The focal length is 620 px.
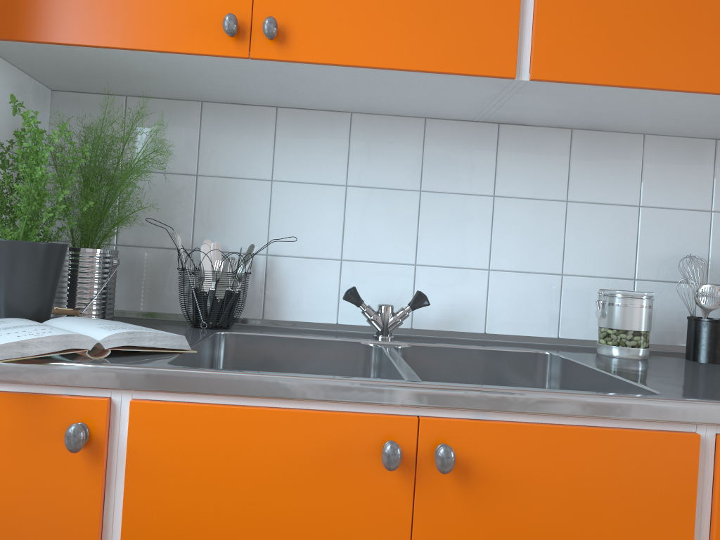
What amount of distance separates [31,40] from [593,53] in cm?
108

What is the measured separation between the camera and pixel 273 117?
1.56 meters

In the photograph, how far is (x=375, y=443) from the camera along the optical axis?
0.89m

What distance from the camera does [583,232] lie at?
62.2 inches

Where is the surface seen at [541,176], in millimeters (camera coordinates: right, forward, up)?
(505, 1576, 220)

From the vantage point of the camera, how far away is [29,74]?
141 centimetres

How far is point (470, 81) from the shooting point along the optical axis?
1251 mm

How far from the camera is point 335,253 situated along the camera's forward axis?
1.56 metres

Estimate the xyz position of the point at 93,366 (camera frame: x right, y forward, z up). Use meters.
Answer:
(-0.35, 0.88, -0.15)

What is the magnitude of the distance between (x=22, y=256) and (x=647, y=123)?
4.53 ft

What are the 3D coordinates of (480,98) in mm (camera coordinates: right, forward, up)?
(305, 1365, 361)

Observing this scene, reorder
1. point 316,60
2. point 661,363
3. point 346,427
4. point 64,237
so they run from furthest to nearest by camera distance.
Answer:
point 64,237, point 661,363, point 316,60, point 346,427

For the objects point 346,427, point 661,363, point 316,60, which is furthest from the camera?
point 661,363

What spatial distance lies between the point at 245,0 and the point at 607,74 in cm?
72

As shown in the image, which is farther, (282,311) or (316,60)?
(282,311)

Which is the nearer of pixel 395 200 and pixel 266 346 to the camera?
pixel 266 346

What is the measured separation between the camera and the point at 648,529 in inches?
35.5

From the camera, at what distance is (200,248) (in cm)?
155

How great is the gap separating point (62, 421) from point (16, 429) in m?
0.06

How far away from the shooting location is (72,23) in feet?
3.89

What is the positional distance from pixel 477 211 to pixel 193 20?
2.64ft

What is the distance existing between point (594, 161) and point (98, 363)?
4.17ft

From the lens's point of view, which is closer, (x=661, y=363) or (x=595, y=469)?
(x=595, y=469)
